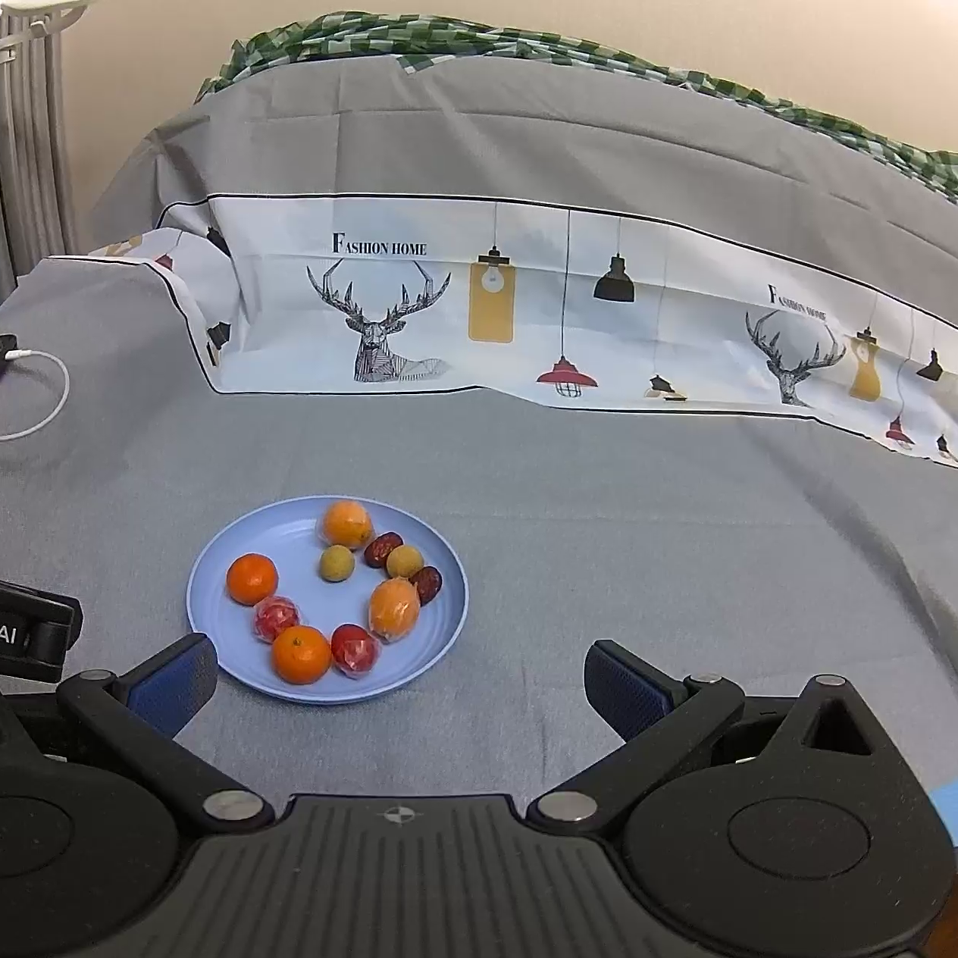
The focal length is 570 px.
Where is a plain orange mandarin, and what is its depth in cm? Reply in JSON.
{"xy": [252, 578], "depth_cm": 38.8}
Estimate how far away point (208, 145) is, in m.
0.641
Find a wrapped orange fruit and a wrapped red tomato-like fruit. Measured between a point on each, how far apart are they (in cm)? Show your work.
Wrapped orange fruit: pixel (392, 607), depth ≈ 37.3 cm
Wrapped red tomato-like fruit: pixel (355, 649), depth ≈ 34.3 cm
Gap across the image ≈ 3.1 cm
Depth gap = 37.3 − 34.3 = 3.0 cm
Straight-line distance = √(gap across the image² + depth gap²) = √(3.1² + 3.0²) = 4.3 cm
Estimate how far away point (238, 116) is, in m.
0.634
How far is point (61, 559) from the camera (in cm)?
36.3
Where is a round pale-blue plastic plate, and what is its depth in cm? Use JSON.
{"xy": [442, 641], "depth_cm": 36.5}
